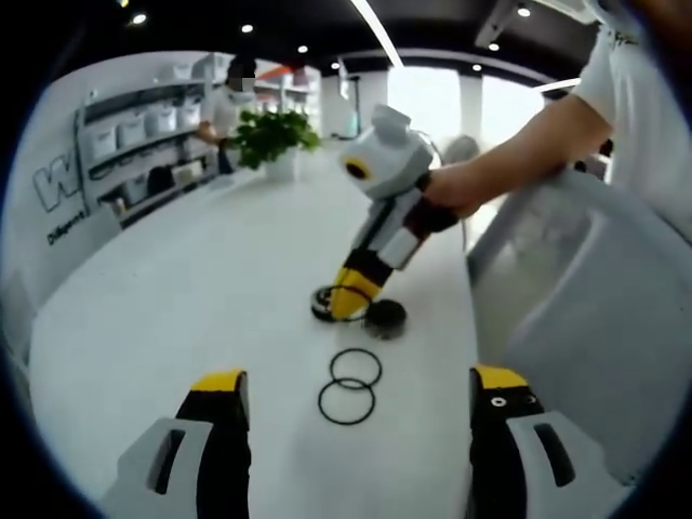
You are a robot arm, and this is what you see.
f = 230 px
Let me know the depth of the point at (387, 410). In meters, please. 0.15
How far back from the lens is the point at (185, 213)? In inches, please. 24
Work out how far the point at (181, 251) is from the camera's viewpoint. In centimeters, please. 38
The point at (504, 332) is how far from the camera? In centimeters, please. 20
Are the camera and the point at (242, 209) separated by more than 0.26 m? yep
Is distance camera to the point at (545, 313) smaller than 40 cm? yep
